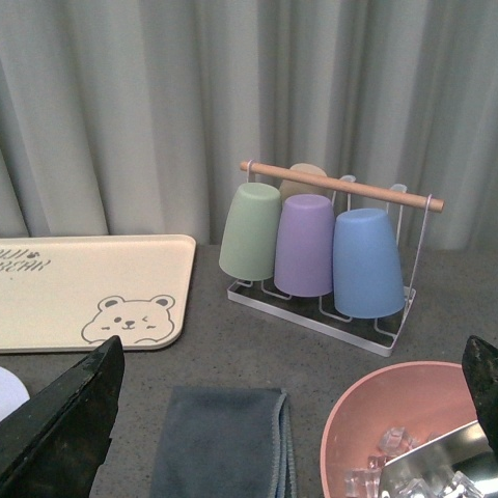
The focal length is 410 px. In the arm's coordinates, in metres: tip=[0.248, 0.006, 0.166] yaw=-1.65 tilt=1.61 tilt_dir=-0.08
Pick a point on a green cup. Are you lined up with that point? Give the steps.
Green cup: pixel (254, 215)
Where the gripper would land if lowered vertically: below the image
Offset right in the image ≈ -0.010 m
Offset up in the image ≈ 0.370 m
Image right, in the arm's axes = (cos(yaw), sin(yaw)) = (cos(-1.65), sin(-1.65)) = (-0.079, -0.997)
Image up, in the arm's axes = (-sin(yaw), cos(yaw)) = (0.997, -0.079)
Move = offset right × image right + offset up × image up = -0.010 × (-0.079, -0.997) + 0.370 × (0.997, -0.079) = (0.370, -0.019) m
Target = tip + move = (0.248, 0.006) + (0.370, -0.019) = (0.618, -0.013) m
Length of the move = √(0.370² + (-0.019)²) = 0.370 m
Lined up (within 0.02 m)? 0.370 ≥ 0.02, so no
